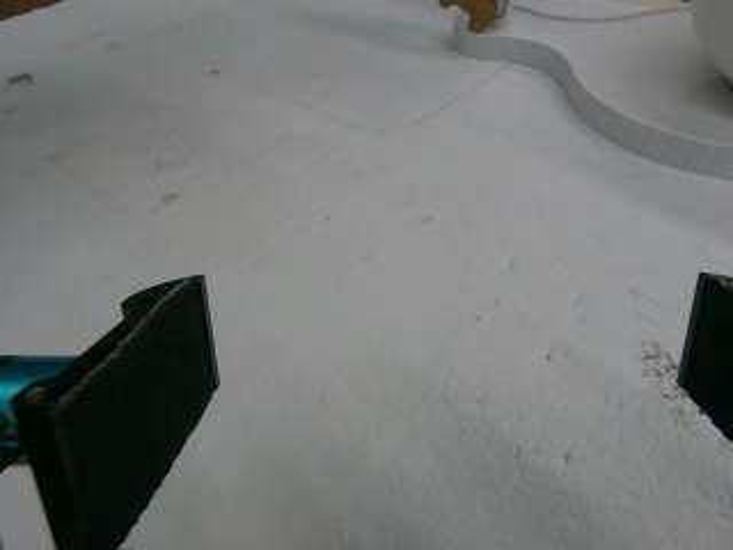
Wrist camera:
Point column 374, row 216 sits 21.8 cm from the camera.
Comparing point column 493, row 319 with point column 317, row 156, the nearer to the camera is point column 493, row 319.
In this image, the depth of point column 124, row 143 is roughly 29.3 cm.
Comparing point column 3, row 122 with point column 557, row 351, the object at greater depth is point column 3, row 122.
